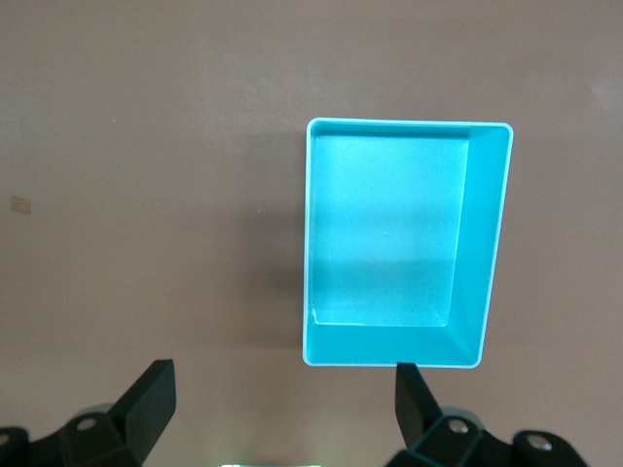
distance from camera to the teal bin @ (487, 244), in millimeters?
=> 480 millimeters
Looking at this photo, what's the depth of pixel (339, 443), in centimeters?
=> 65.3 centimeters
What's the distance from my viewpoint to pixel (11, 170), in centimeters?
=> 53.9 centimeters
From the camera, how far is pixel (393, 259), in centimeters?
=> 57.3 centimeters
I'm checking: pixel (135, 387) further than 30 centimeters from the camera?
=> Nope
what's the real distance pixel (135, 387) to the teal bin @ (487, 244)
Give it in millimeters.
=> 455 millimeters
